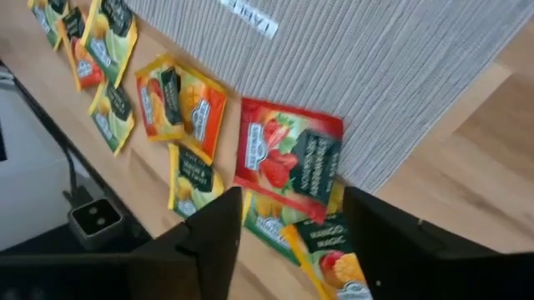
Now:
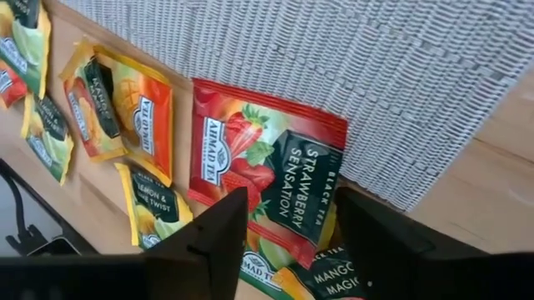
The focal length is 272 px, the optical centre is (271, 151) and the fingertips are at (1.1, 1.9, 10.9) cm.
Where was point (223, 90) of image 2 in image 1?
[264, 105]
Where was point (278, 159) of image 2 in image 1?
[300, 149]
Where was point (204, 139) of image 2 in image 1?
[248, 138]
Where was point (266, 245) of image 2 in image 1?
[286, 211]
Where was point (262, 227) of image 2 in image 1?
[287, 199]
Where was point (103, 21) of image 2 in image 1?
[180, 42]
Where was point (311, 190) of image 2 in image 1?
[322, 168]
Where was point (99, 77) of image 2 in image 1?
[174, 81]
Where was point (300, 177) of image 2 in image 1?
[315, 160]
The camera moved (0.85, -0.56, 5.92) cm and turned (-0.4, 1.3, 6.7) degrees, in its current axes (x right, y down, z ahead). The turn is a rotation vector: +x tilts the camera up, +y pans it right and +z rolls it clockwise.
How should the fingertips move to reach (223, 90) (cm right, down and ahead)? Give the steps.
In image 1: (264, 105)
Lens distortion: small
Corrected for the turn = (264, 105) rotated by (0.4, -1.3, -6.7) degrees = (252, 104)
Shift in x = 252 − 223 = 29 px
Pixels from centre = 252 − 271 = -19 px
Depth = (focal length × move right − pixels from centre × move ahead) / shift = (272 × 0.85 − (-19) × 5.92) / 29 = (231.2 − (-112.48)) / 29 = 343.68 / 29 = 11.9 cm
Right of the camera = (x − centre x) × depth / focal length = (223 − 271) × 11.9 / 272 = -2.1 cm
Down from the camera = (y − centre y) × depth / focal length = (90 − 151) × 11.9 / 272 = -2.7 cm
Offset = (right, down, depth) − fingertips = (-2.1, -2.7, 11.9) − (1.1, 1.9, 10.9) = (-3.2, -4.6, 1.0) cm
Between the fingers? no
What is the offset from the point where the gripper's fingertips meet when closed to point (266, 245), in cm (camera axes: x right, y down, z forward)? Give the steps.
In image 1: (286, 211)
Lens distortion: small
Corrected for the turn = (286, 211) rotated by (0.4, -1.3, -6.7) degrees = (287, 207)
Shift in y = 207 − 245 = -38 px
Pixels from centre = 207 − 151 = 56 px
Depth = (focal length × move down − pixels from centre × move ahead) / shift = (272 × (-0.56) − 56 × 5.92) / (-38) = (-152.32 − 331.52) / (-38) = -483.84 / (-38) = 12.7 cm
Right of the camera = (x − centre x) × depth / focal length = (266 − 271) × 12.7 / 272 = -0.2 cm
Down from the camera = (y − centre y) × depth / focal length = (245 − 151) × 12.7 / 272 = 4.4 cm
Offset = (right, down, depth) − fingertips = (-0.2, 4.4, 12.7) − (1.1, 1.9, 10.9) = (-1.3, 2.5, 1.8) cm
Between the fingers? no
